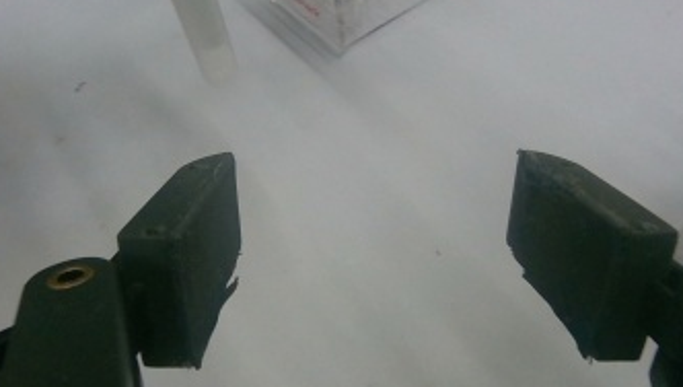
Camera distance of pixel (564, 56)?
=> Approx. 252 mm
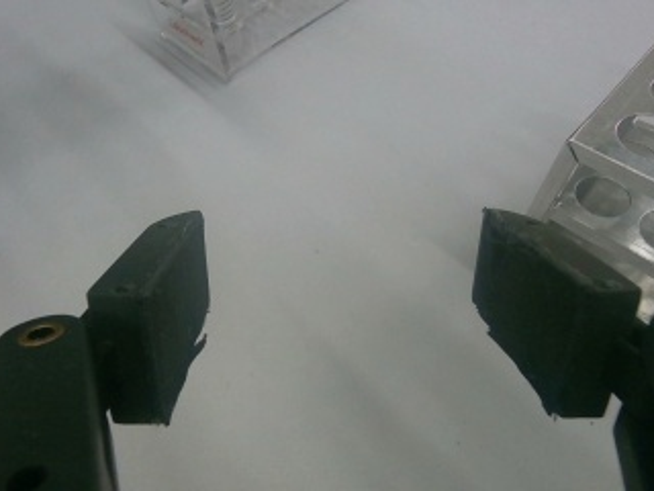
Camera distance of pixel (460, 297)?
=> Approx. 193 mm
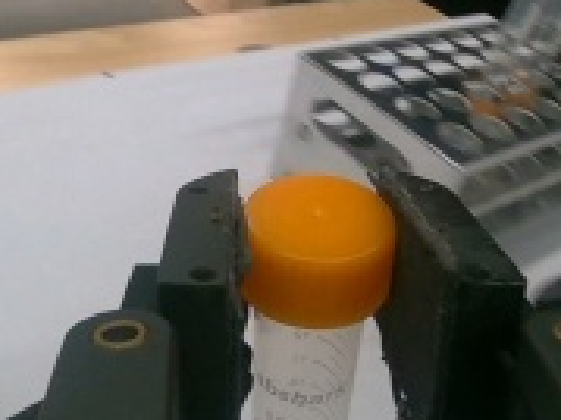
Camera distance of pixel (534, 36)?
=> Approx. 400 mm
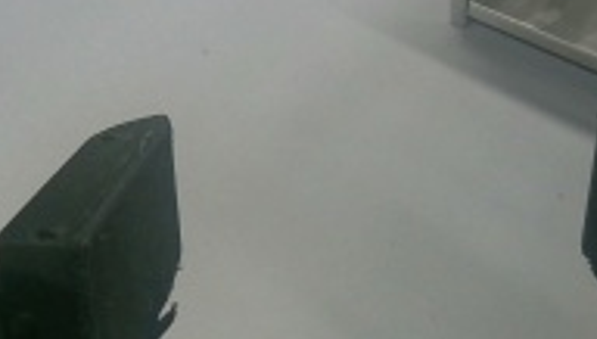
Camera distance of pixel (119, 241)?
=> Approx. 81 mm
